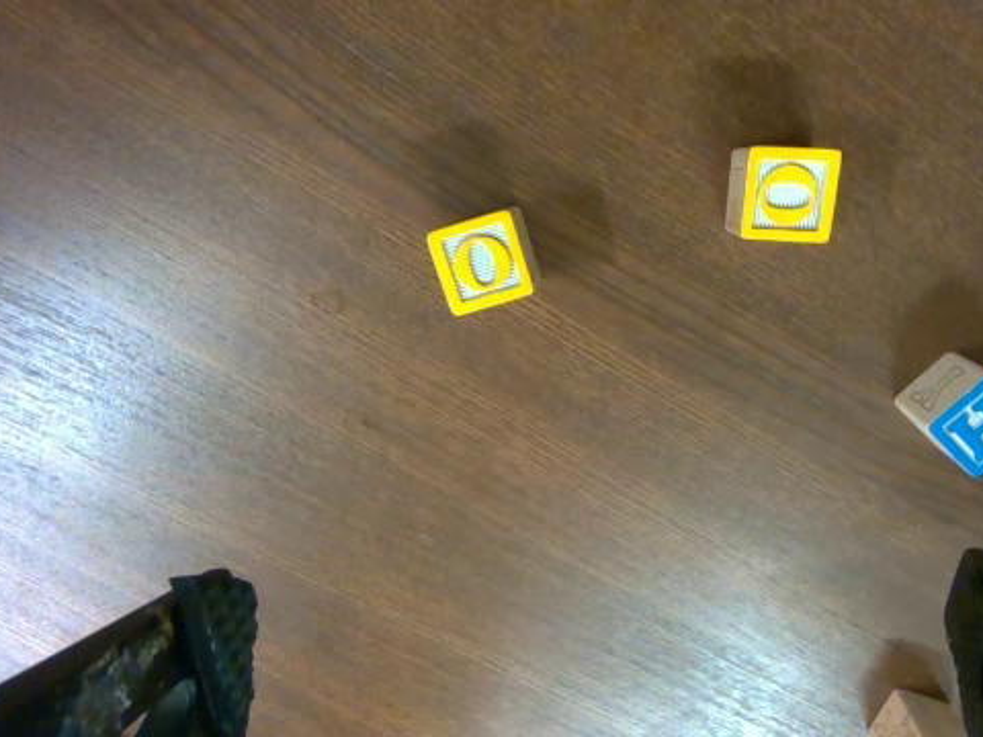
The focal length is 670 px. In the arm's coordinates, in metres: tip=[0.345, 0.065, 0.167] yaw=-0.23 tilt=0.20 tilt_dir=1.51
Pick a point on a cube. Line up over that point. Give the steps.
Cube: at (959, 402)
Spot straight below the gripper: (594, 339)
Offset right in the image ≈ 0.133 m
Offset up in the image ≈ -0.014 m
Image right, in the arm's axes = (cos(yaw), sin(yaw)) = (cos(-0.23), sin(-0.23)) = (0.974, -0.228)
Image up, in the arm's axes = (-sin(yaw), cos(yaw)) = (0.228, 0.974)
Move = offset right × image right + offset up × image up = 0.133 × (0.974, -0.228) + (-0.014) × (0.228, 0.974) = (0.126, -0.044) m
Goal = tip + move = (0.345, 0.065) + (0.126, -0.044) = (0.471, 0.021) m
Distance to move = √(0.126² + (-0.044)²) = 0.133 m
Lined up to begin with (within 0.02 m)? 0.133 ≥ 0.02, so no
